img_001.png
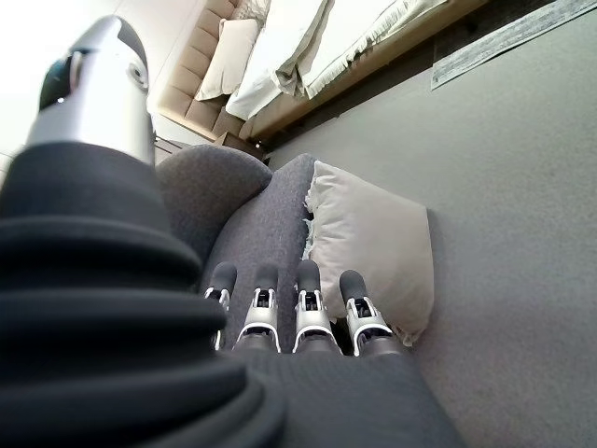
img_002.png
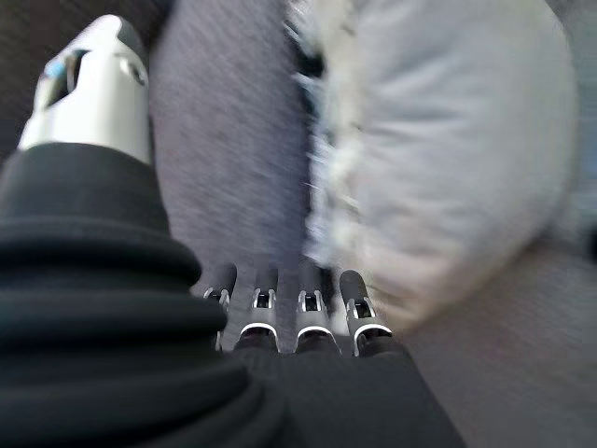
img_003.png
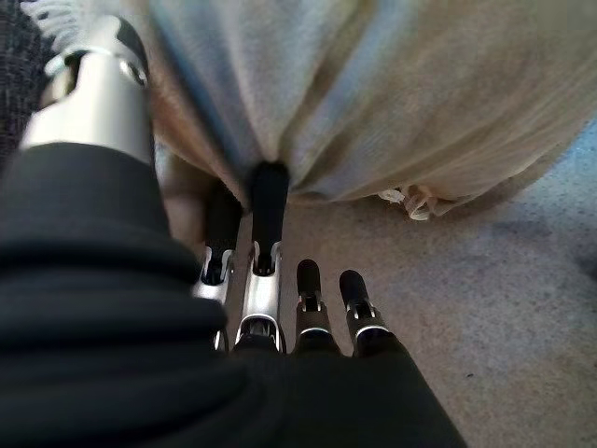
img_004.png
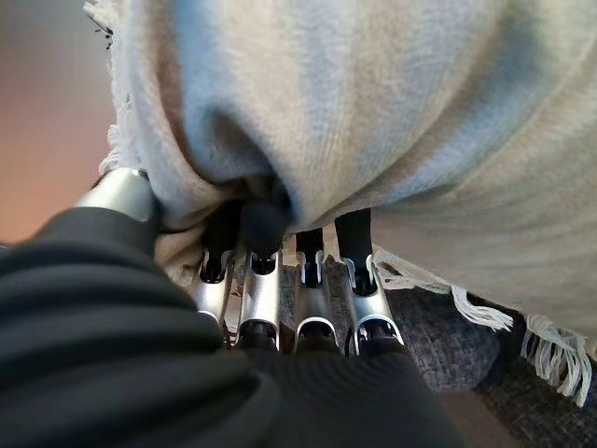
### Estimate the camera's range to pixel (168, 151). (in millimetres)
70 millimeters.

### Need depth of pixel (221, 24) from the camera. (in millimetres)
57 millimeters.

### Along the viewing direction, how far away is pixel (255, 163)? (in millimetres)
74 millimeters.

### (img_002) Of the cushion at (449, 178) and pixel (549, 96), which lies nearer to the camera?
The cushion at (449, 178).

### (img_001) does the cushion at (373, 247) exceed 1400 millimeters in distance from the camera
No.

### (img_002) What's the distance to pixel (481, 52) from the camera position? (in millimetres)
202 millimeters.

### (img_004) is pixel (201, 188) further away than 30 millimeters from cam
Yes.

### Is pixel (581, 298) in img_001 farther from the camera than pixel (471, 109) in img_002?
Yes.

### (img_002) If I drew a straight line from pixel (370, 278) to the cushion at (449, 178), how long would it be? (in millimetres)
88 millimeters.

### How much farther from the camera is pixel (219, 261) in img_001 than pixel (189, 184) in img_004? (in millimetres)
881 millimeters.

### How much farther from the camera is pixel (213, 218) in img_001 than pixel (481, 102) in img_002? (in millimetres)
905 millimeters.

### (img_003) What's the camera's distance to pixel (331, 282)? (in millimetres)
365 millimeters.

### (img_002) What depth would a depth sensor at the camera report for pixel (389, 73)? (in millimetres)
210 millimeters.

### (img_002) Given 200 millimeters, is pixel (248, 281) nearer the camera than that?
No.

